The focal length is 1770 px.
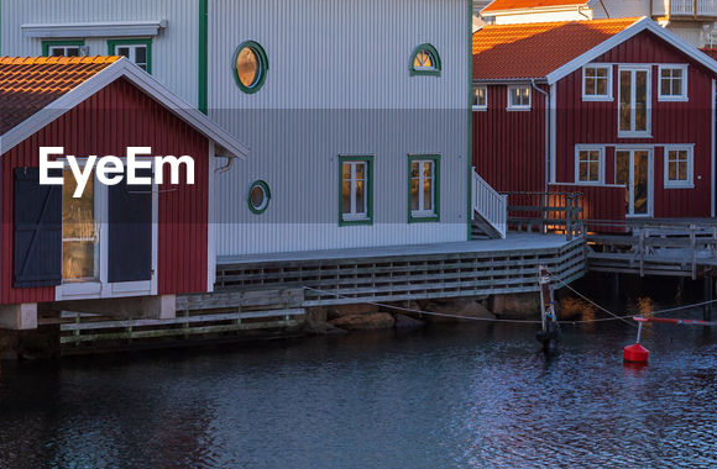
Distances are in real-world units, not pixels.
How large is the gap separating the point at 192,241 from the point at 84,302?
2.34 meters

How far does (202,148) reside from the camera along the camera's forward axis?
33.8 m

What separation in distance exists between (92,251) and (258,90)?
1040 centimetres

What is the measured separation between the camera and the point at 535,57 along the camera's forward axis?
54510mm

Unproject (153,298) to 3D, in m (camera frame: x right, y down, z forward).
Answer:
(-3.83, 1.20, 33.01)

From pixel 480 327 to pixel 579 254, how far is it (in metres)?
5.87

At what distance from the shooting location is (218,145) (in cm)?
3395

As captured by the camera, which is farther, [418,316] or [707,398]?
[418,316]

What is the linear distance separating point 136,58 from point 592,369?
507 inches

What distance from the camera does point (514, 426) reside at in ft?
103

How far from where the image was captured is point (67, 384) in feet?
113

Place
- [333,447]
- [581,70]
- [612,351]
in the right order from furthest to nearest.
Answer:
[581,70] → [612,351] → [333,447]

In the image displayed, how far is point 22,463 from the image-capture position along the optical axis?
27634 millimetres

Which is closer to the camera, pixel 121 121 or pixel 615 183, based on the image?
pixel 121 121

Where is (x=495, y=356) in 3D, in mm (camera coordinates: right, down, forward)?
(2978, 2659, 39114)

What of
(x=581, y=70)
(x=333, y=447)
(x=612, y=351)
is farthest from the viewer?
(x=581, y=70)

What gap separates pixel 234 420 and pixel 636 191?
85.4ft

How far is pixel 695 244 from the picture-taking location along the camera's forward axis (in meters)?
48.0

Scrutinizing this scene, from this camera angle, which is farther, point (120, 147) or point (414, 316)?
point (414, 316)

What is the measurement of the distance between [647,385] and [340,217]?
34.2ft

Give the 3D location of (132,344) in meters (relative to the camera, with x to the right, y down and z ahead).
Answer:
(-4.95, 2.43, 38.63)

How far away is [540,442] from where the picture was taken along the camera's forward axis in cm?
3001

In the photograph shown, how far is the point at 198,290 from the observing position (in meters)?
33.7
